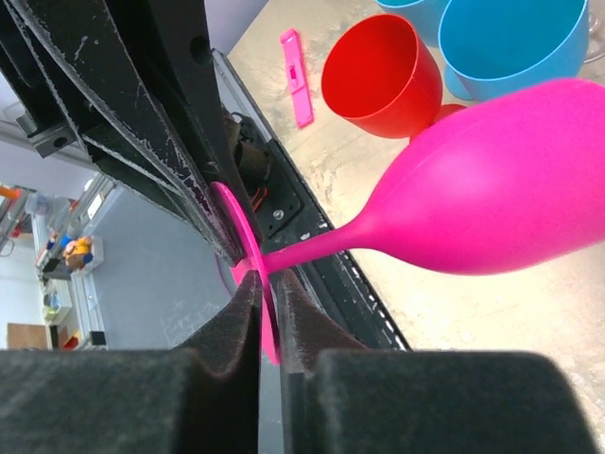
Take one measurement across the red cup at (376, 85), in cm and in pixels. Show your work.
Physical size ~ 8.0 cm
Edge pixels: (334, 112), (430, 53)
Apparent size = sqrt((430 - 334)**2 + (112 - 53)**2) = 113 px
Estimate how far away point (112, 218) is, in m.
0.867
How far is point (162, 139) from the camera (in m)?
0.139
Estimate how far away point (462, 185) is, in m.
0.151
